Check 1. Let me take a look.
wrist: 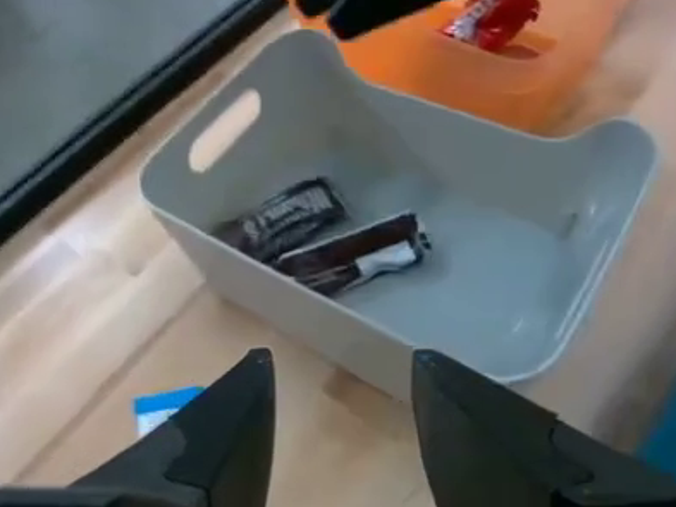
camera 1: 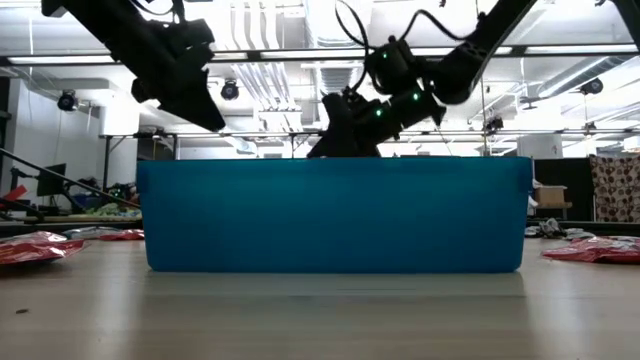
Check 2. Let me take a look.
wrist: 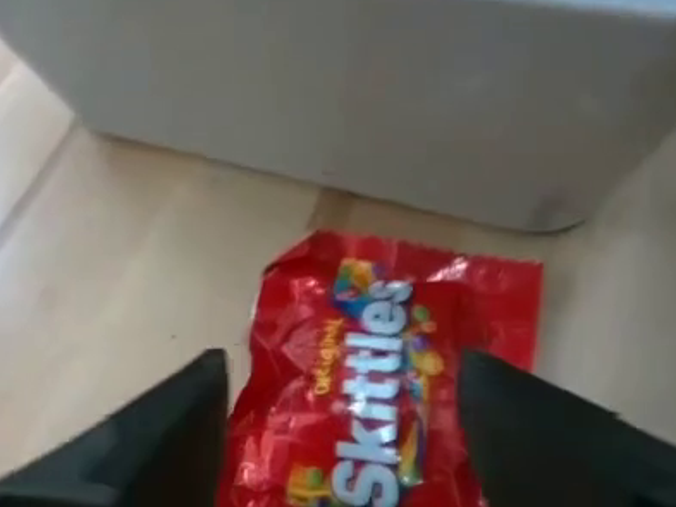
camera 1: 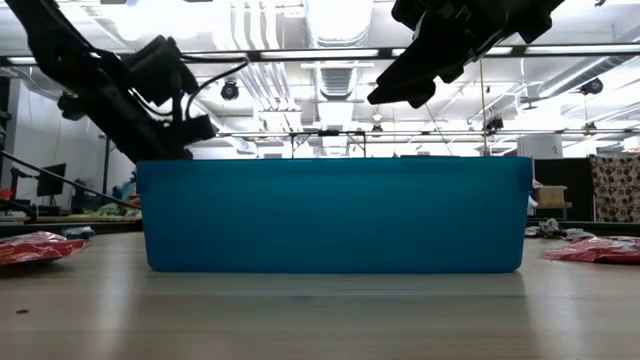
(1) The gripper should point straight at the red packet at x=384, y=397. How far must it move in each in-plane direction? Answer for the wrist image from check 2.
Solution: 12 millimeters right; 18 millimeters down
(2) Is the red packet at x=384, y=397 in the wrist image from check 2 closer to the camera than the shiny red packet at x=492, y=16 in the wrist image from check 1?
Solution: yes
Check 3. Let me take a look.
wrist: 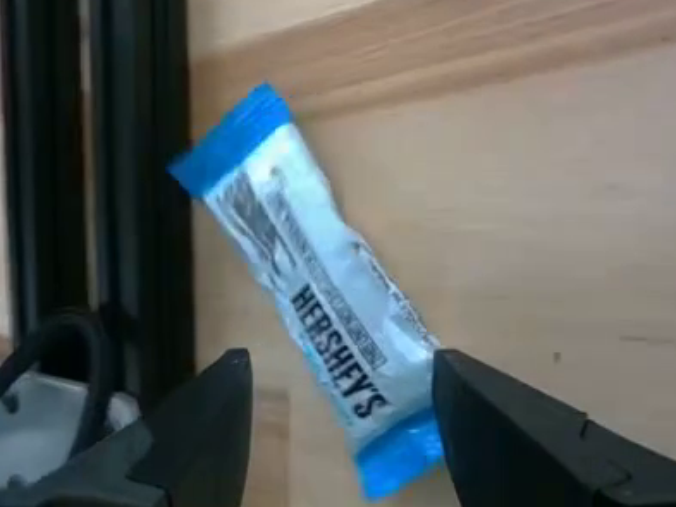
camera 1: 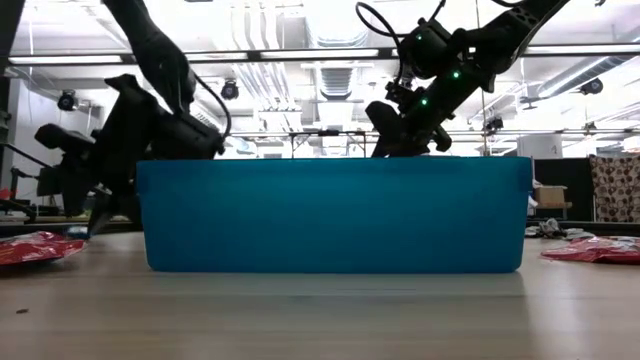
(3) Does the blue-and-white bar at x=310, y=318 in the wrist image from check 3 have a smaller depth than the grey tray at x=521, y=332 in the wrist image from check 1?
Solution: yes
